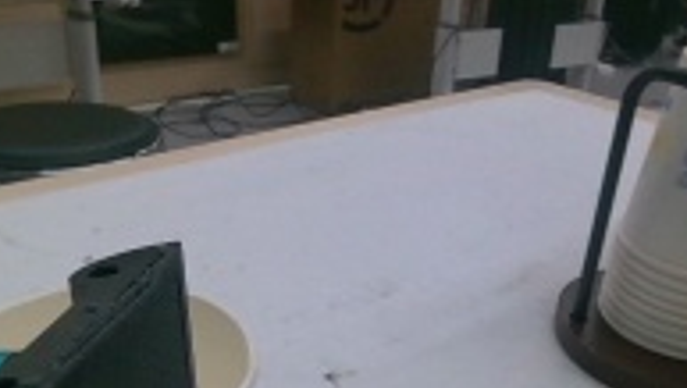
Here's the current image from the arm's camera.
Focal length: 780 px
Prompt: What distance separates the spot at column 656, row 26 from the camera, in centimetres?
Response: 373.6 centimetres

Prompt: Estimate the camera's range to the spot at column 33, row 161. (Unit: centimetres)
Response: 113.7 centimetres

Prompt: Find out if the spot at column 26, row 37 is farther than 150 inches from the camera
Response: no

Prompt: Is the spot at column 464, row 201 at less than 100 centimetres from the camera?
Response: yes

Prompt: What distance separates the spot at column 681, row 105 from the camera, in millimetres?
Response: 295 millimetres

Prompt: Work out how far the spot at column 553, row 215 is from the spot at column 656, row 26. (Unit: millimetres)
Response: 3634 millimetres

